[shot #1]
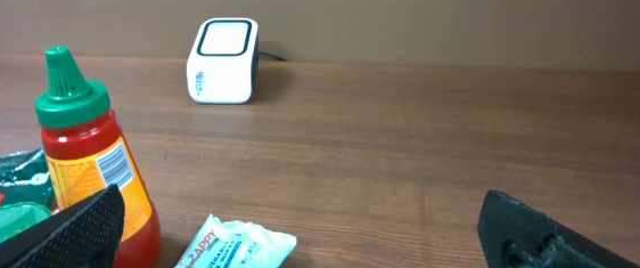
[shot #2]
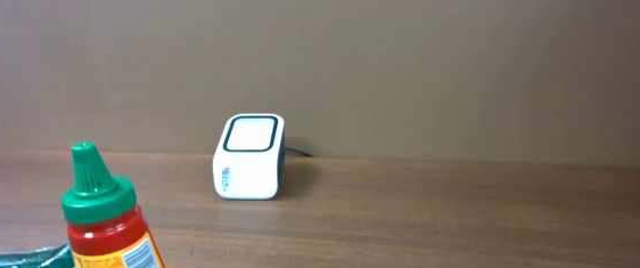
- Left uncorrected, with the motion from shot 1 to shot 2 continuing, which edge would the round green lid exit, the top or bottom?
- bottom
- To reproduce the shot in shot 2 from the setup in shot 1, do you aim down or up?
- up
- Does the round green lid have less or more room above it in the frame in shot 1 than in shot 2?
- less
